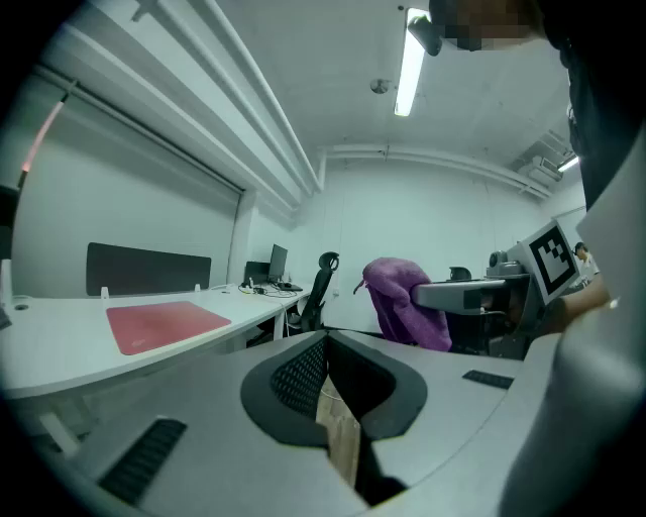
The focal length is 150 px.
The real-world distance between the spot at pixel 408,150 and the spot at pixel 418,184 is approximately 0.6 m.
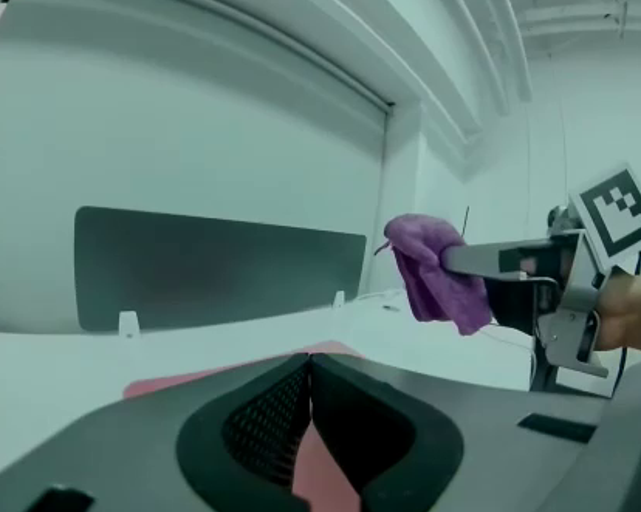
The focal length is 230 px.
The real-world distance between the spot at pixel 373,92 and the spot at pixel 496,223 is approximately 1.4 m.
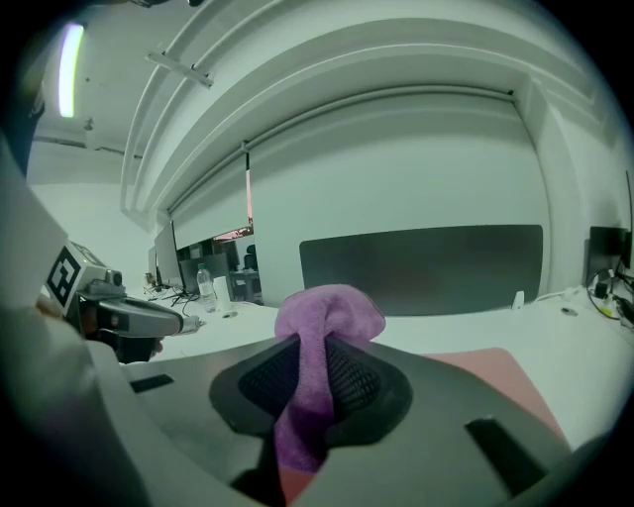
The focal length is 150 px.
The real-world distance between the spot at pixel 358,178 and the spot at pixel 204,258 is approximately 0.9 m.
